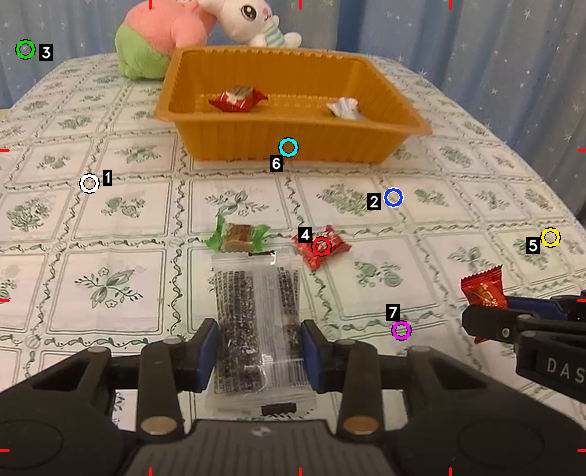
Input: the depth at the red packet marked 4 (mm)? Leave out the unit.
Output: 257
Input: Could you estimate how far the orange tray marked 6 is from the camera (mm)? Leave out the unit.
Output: 335
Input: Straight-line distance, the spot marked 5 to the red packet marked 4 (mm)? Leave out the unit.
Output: 310
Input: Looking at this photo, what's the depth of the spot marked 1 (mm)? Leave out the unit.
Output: 293
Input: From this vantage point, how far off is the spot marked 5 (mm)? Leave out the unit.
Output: 338
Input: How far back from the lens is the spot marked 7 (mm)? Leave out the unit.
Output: 230
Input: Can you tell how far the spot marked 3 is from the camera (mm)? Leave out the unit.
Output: 729
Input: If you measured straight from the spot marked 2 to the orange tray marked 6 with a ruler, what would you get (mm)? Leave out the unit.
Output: 116
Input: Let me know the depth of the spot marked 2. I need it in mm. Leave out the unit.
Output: 338
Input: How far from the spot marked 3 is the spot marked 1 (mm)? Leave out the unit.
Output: 955
